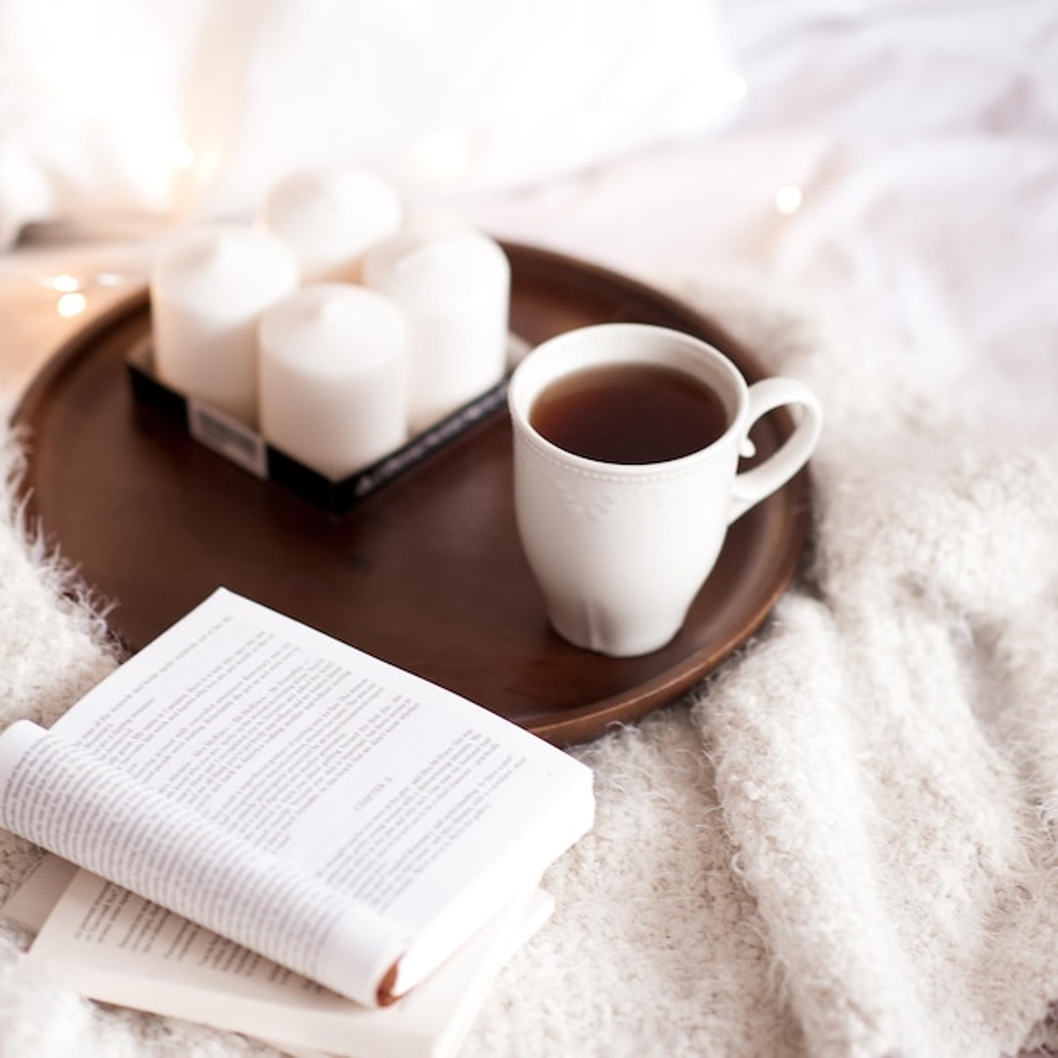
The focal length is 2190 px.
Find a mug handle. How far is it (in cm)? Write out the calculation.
Pixel: (790, 447)
Endpoints: (729, 524), (800, 382)
Size in the image = sqrt((800 - 729)**2 + (524 - 382)**2) = 159 px
Physical size ~ 6.3 cm
Depth = focal length * physical size / size in the image = 2190 * 6.3 / 159 = 86.8 cm
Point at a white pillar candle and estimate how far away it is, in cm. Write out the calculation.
Pixel: (447, 313)
Endpoints: (435, 227), (458, 406)
Size in the image = sqrt((458 - 435)**2 + (406 - 227)**2) = 180 px
Physical size ~ 7.8 cm
Depth = focal length * physical size / size in the image = 2190 * 7.8 / 180 = 94.9 cm
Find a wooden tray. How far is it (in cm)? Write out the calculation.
Pixel: (394, 543)
Endpoints: (29, 475), (786, 583)
Size in the image = sqrt((786 - 29)**2 + (583 - 475)**2) = 765 px
Physical size ~ 32.1 cm
Depth = focal length * physical size / size in the image = 2190 * 32.1 / 765 = 91.9 cm
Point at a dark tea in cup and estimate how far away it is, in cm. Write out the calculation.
Pixel: (631, 413)
Endpoints: (531, 413), (727, 414)
Size in the image = sqrt((727 - 531)**2 + (414 - 413)**2) = 196 px
Physical size ~ 7.6 cm
Depth = focal length * physical size / size in the image = 2190 * 7.6 / 196 = 84.9 cm
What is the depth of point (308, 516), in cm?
93.2
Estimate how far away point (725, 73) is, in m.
1.256
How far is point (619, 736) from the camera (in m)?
0.860
